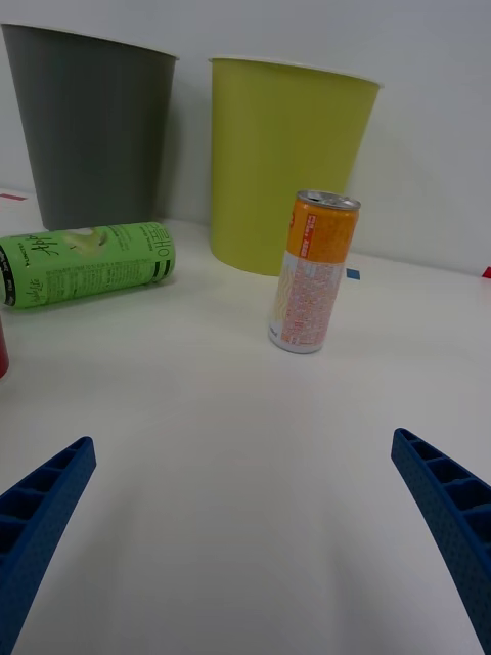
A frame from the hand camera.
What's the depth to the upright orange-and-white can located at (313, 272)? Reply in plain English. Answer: About 32.1 cm from the camera.
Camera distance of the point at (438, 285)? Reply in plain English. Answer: That's 57.8 cm.
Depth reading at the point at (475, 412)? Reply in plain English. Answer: Approximately 32.3 cm.
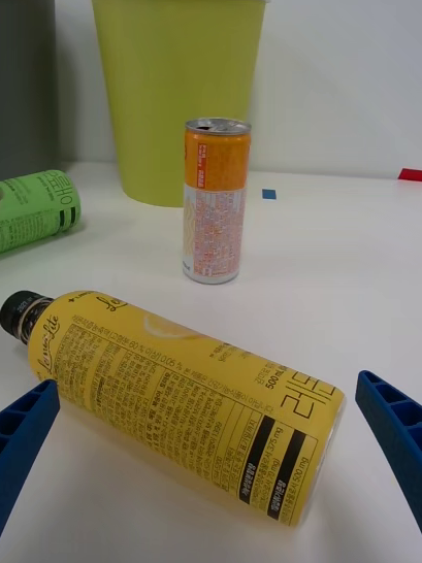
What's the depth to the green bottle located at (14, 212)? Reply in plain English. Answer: About 36.5 cm from the camera.
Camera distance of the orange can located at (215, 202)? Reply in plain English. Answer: That's 31.7 cm.
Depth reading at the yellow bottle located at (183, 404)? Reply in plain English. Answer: Approximately 18.0 cm.
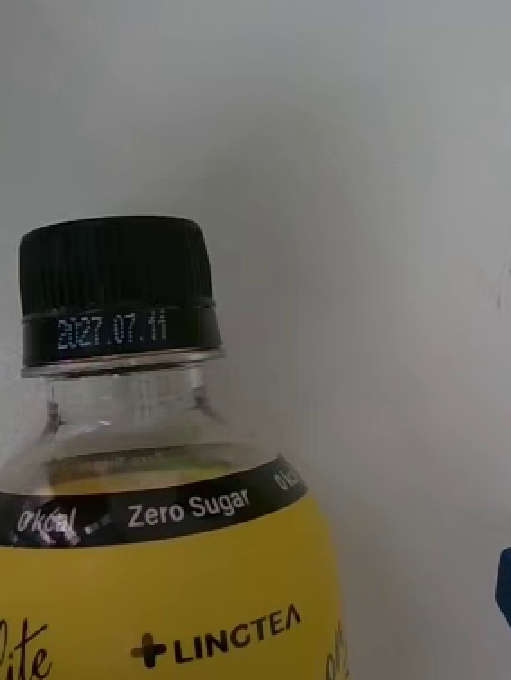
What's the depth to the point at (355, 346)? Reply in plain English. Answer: About 15.8 cm from the camera.
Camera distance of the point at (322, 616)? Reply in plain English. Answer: That's 9.9 cm.
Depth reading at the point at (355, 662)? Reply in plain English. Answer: Approximately 15.7 cm.
